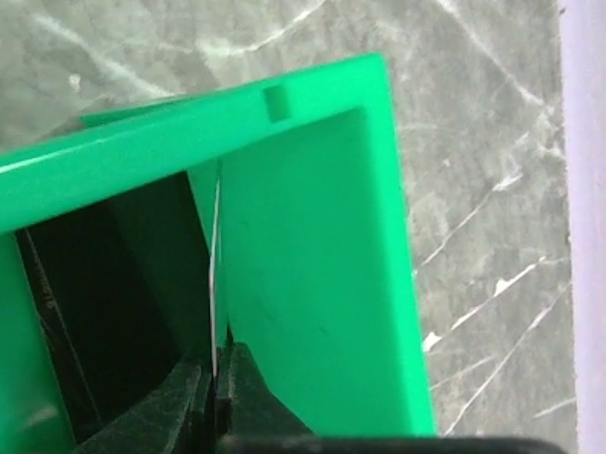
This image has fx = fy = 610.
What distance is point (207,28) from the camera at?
20.2cm

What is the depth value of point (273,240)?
15.1cm

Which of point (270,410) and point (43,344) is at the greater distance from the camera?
point (43,344)

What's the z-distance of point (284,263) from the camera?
15.2cm

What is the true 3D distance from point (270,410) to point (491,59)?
28.3cm

